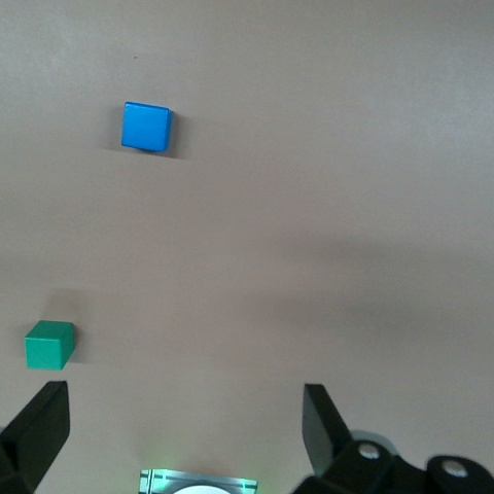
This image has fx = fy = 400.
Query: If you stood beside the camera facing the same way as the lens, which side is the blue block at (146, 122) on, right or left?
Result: left
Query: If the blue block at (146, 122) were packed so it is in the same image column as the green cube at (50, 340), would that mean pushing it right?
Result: no
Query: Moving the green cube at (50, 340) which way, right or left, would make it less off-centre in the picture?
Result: right
